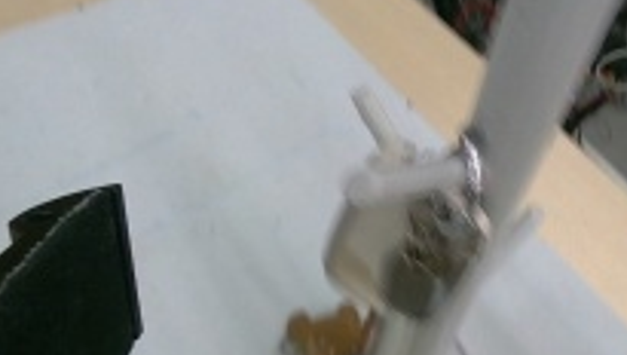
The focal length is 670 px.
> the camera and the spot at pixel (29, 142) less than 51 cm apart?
yes
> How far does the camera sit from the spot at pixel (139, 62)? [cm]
44 cm
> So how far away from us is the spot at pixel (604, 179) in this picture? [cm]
40 cm
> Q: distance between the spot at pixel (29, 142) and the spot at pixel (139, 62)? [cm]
8 cm
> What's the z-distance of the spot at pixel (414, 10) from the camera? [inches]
19 in
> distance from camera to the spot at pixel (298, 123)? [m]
0.41 m
